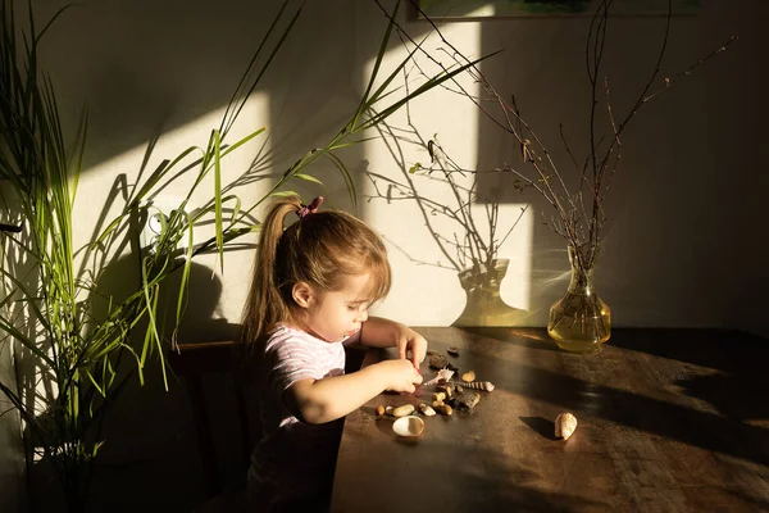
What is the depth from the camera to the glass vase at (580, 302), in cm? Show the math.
Edges: (583, 244), (582, 353)
Real span across the line of sight ~ 24.1 cm
Span in pixels = sqrt((583 - 582)**2 + (353 - 244)**2) = 109 px
Focal length ~ 760 px
Distance from the camera = focal length * real span / span in pixels = 760 * 24.1 / 109 = 168.0 cm
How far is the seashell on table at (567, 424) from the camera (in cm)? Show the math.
Edges: (565, 411), (565, 440)
Real span across the line of sight ~ 5.1 cm
Span in pixels = 440 - 411 = 29 px
Distance from the camera = focal length * real span / span in pixels = 760 * 5.1 / 29 = 133.7 cm
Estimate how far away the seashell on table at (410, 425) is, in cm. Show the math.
Edges: (391, 425), (424, 425)
Real span across the line of sight ~ 5.9 cm
Span in pixels = 424 - 391 = 33 px
Distance from the camera = focal length * real span / span in pixels = 760 * 5.9 / 33 = 135.9 cm
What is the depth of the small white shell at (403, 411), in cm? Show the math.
Edges: (391, 413), (415, 407)
Real span across the line of sight ~ 4.6 cm
Span in pixels = sqrt((415 - 391)**2 + (413 - 407)**2) = 25 px
Distance from the camera = focal length * real span / span in pixels = 760 * 4.6 / 25 = 139.8 cm
